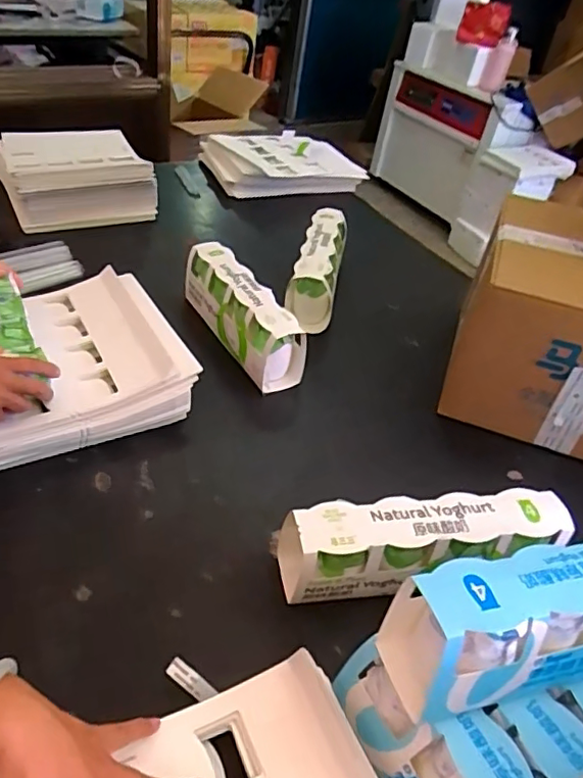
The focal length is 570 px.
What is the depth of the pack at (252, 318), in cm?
87.4
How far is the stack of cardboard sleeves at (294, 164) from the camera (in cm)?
142.2
